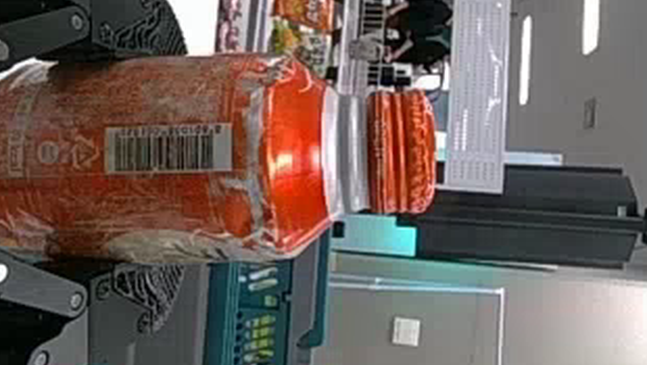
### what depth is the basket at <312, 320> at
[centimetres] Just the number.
52.4

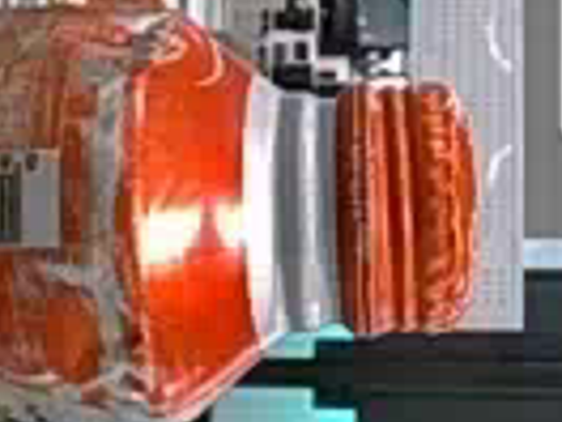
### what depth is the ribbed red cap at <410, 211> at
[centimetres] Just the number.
13.6

